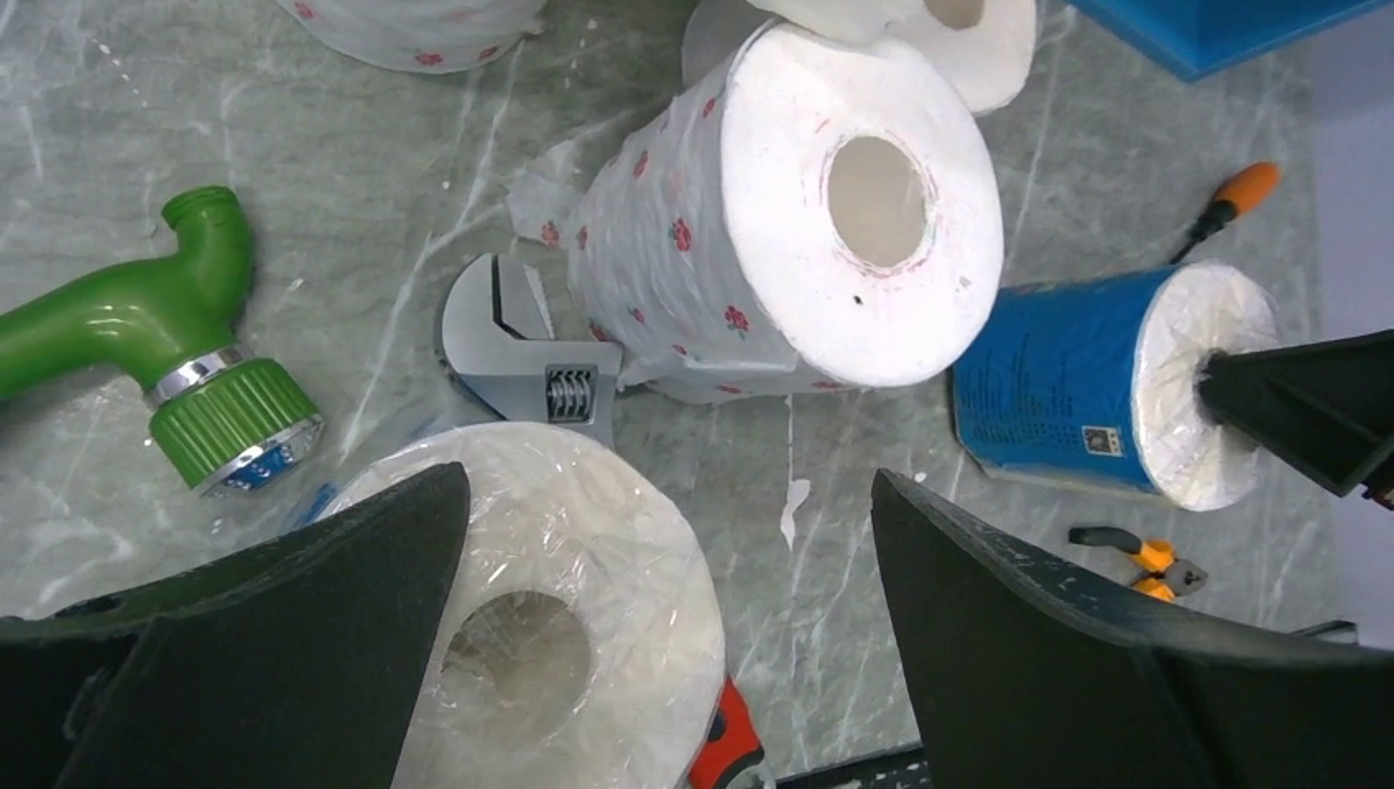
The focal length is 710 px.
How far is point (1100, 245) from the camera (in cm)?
46.5
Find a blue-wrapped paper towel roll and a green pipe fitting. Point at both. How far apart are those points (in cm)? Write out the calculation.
Blue-wrapped paper towel roll: at (1077, 403), depth ≈ 30.5 cm
Green pipe fitting: at (142, 316), depth ≈ 19.0 cm
Difference in the image plane ≈ 31.6 cm
Depth difference = 30.5 - 19.0 = 11.5 cm
Total distance = √(difference in the image plane² + depth difference²) = √(31.6² + 11.5²) = 33.6 cm
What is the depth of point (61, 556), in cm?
20.0
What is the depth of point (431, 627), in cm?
13.1
